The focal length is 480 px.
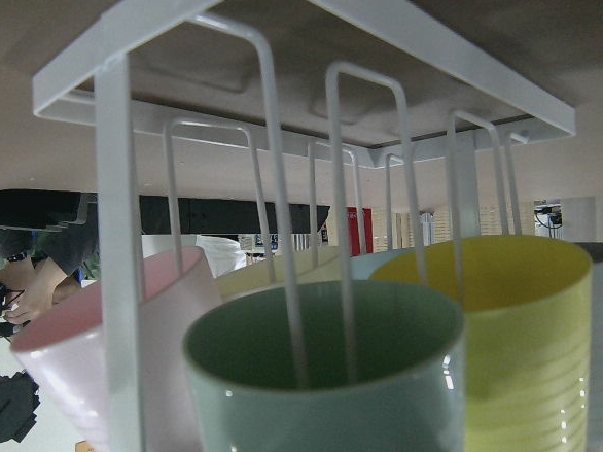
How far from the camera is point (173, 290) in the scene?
157 mm

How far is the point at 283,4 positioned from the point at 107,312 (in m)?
0.10

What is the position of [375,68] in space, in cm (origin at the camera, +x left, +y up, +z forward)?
(-2.8, 6.1, 18.4)

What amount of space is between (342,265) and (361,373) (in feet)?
0.14

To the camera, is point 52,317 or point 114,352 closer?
point 114,352

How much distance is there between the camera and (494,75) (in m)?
0.17

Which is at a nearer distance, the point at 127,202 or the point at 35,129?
the point at 127,202

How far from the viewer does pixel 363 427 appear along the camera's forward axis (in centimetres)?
9.8

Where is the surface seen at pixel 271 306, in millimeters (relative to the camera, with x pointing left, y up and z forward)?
(10, -27, 162)

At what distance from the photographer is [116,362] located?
0.13m

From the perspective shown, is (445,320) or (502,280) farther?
(502,280)

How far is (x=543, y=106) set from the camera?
8.45 inches

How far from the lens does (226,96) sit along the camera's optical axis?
21.2 cm

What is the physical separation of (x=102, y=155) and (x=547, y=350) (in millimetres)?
143

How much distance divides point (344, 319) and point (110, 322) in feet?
0.22

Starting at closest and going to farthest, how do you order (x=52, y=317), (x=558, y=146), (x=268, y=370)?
(x=268, y=370) → (x=52, y=317) → (x=558, y=146)

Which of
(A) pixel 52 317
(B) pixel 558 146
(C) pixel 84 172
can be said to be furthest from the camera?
(C) pixel 84 172

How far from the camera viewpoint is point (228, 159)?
357 millimetres

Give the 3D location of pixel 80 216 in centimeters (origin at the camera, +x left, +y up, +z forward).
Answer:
(26.1, 1.1, 56.5)

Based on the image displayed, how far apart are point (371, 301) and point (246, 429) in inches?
2.68

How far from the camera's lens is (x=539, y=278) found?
0.18 m

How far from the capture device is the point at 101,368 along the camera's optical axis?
5.87 inches

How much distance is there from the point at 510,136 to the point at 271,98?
181 mm
